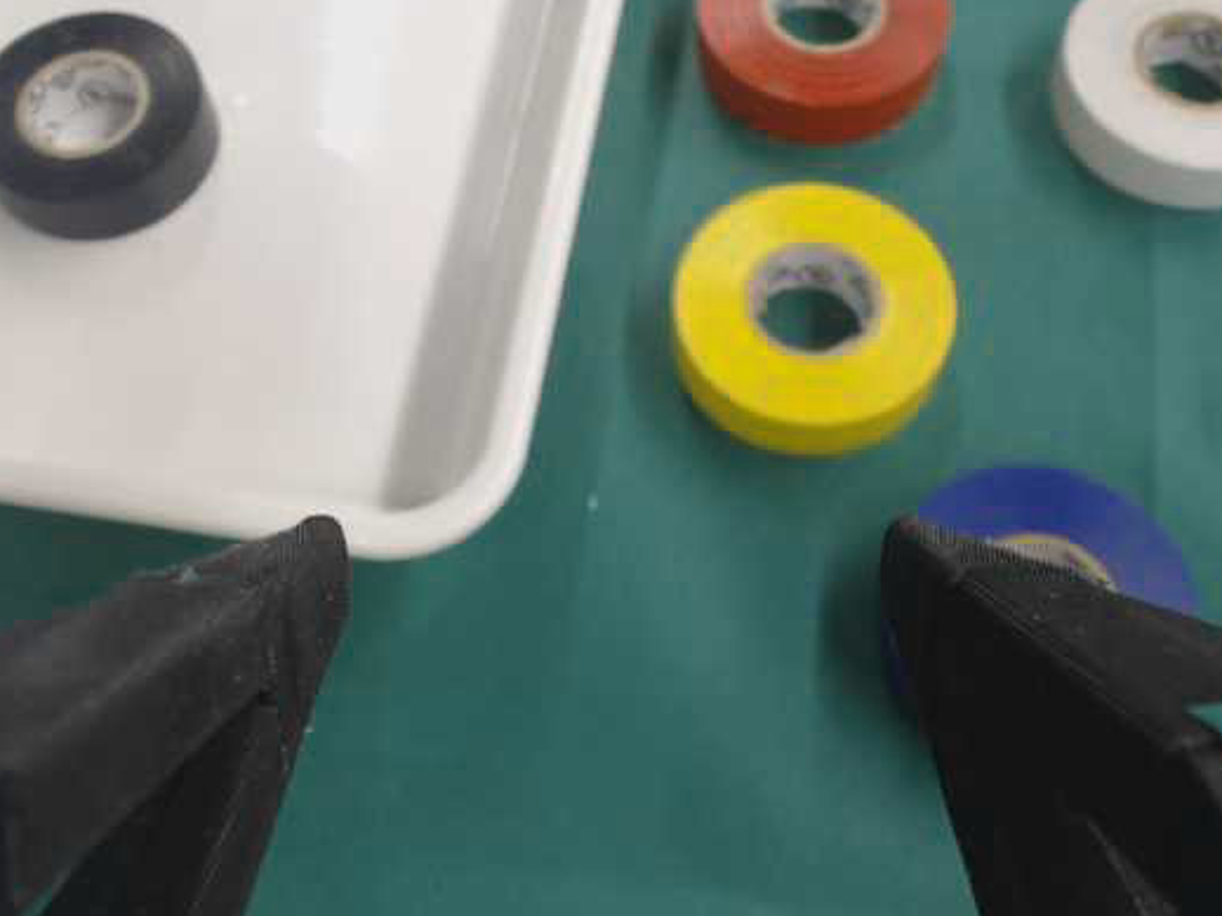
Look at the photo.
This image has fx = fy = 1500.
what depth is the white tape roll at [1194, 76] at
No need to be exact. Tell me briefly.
The distance between the lens and the white tape roll at [1194, 76] is 44cm.
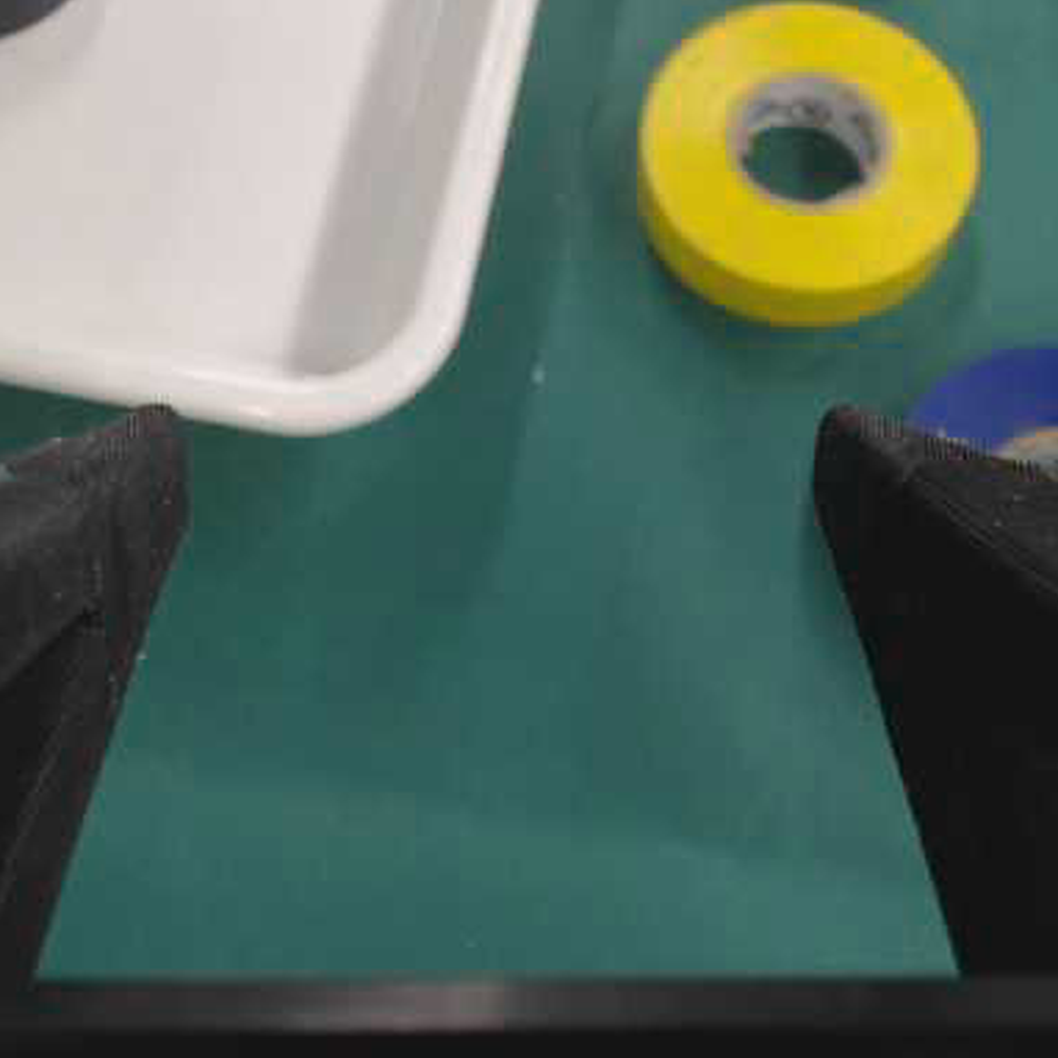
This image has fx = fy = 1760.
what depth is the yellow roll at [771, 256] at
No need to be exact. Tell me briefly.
The distance between the lens and the yellow roll at [771, 256] is 38cm.
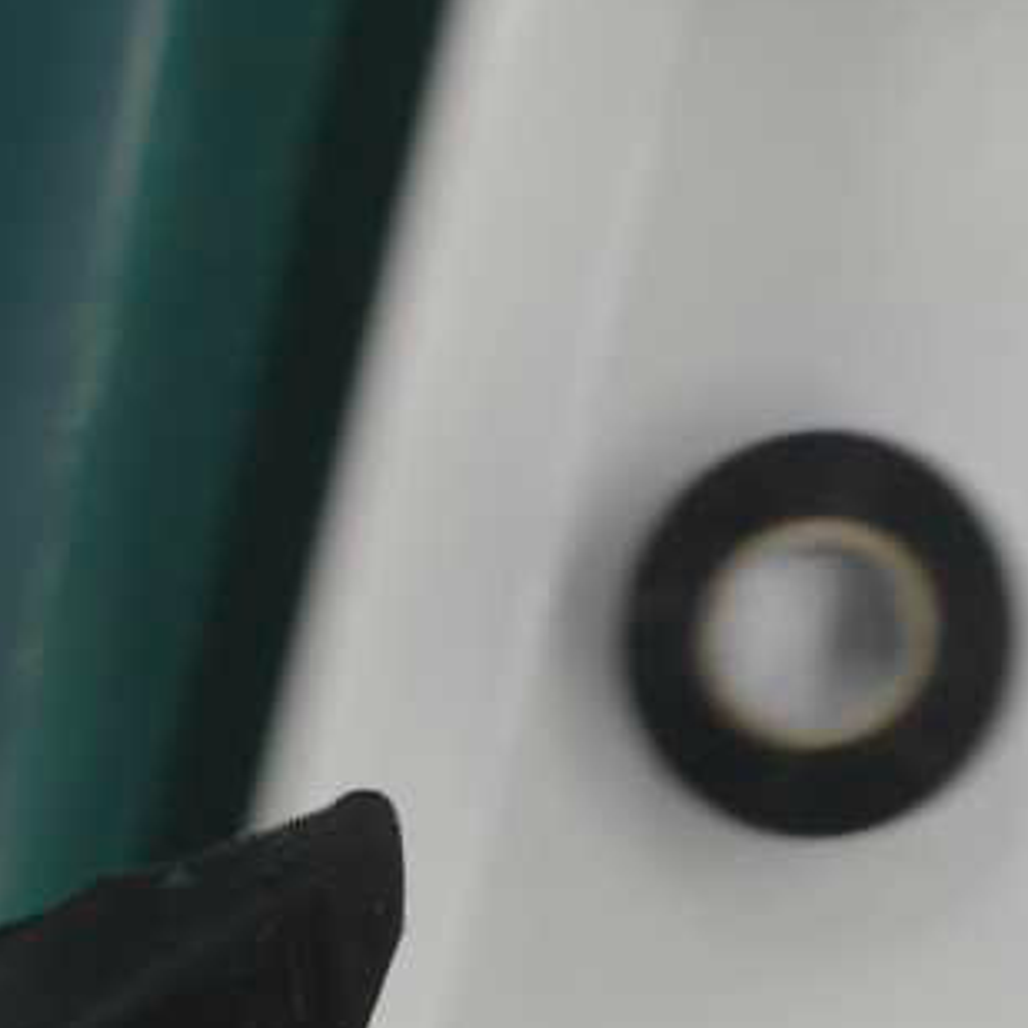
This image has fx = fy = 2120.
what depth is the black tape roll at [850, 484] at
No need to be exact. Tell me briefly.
The distance between the lens and the black tape roll at [850, 484] is 34cm.
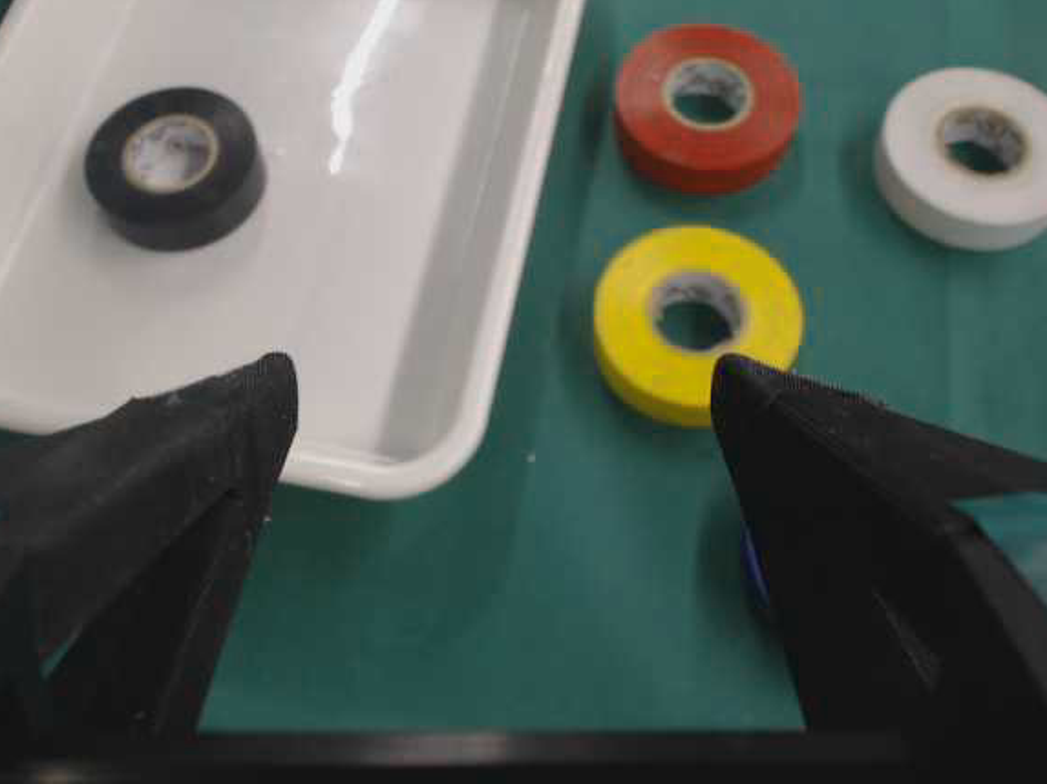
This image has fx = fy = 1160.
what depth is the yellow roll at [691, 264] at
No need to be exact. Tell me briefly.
The distance between the lens and the yellow roll at [691, 264] is 43cm.
